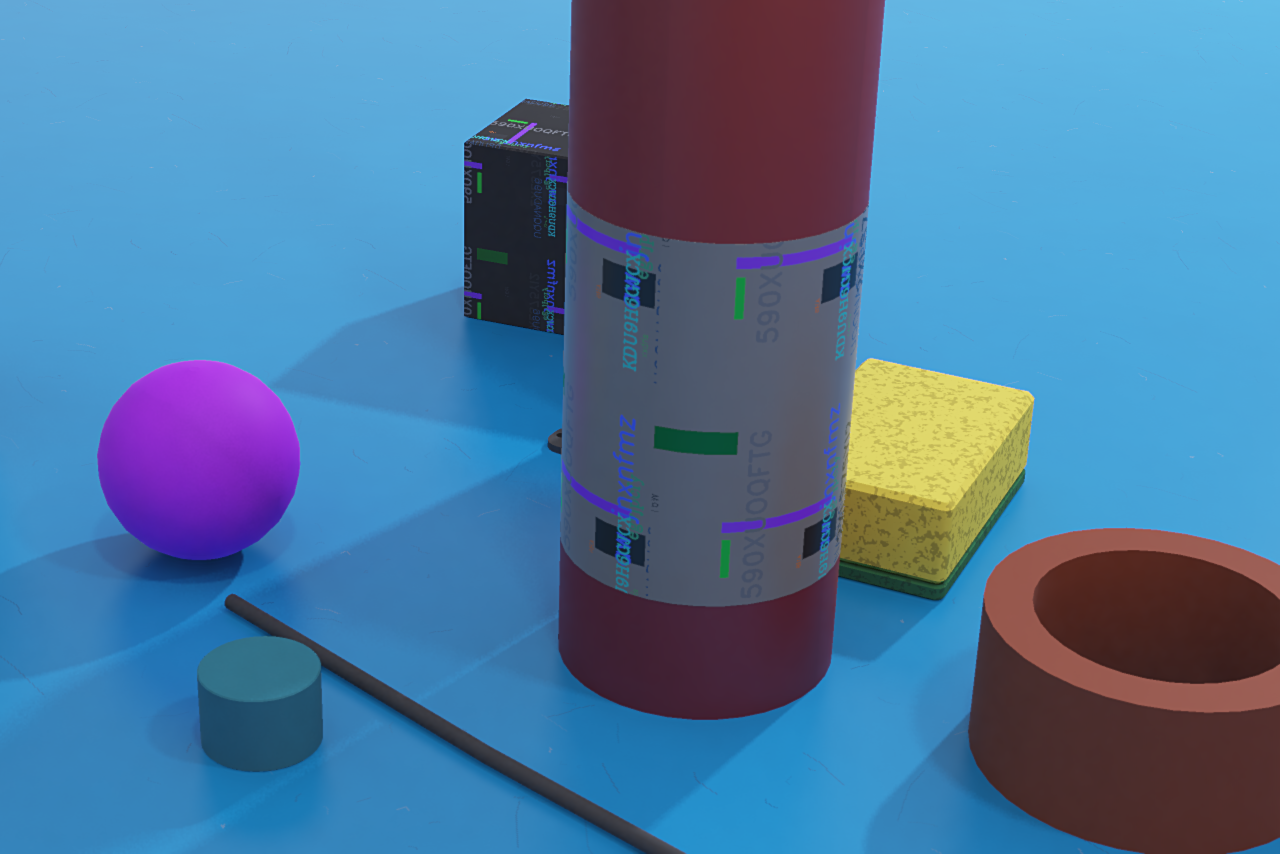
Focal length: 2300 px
nearer to lens (the cylinder at pixel [260, 703] / the sponge at pixel [927, 474]): cylinder
pixel [234, 431] to the cylinder at pixel [260, 703] dist (cm): 12
distance from camera to the ball at pixel [198, 459] (cm): 74
pixel [1089, 628] z-depth (cm): 71
less depth (pixel [1132, 186] vs pixel [953, 521]): pixel [953, 521]
pixel [628, 413] depth (from camera) (cm): 66
far object pixel [1069, 774] vs pixel [935, 197]: pixel [935, 197]
